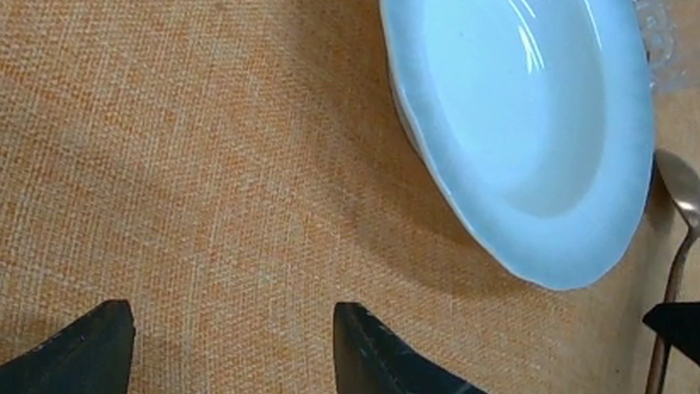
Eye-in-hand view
- Can you tell how far the spoon is from the camera?
- ~36.2 cm
- Looking at this frame, how far are the fingertips from the plate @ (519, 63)?
- ~21.5 cm
- Is the cloth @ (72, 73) on the left or right of the gripper as seen in the photo?
- left
- Moving forward 2.8 cm along where it's aimed, does the hand stay short of the cloth?
- yep
